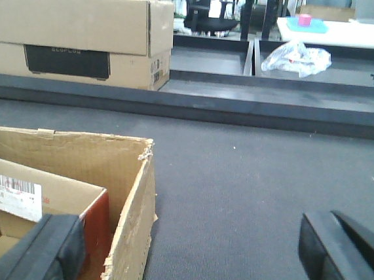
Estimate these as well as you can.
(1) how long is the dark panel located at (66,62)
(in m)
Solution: 0.233 metres.
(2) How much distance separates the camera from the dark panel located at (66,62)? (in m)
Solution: 0.871 metres.
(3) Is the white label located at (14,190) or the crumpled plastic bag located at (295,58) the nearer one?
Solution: The white label.
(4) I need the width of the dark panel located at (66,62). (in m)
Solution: 0.072 metres.
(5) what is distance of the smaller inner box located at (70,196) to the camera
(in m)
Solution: 0.385 metres.
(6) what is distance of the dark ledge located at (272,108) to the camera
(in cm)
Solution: 81.6 centimetres.
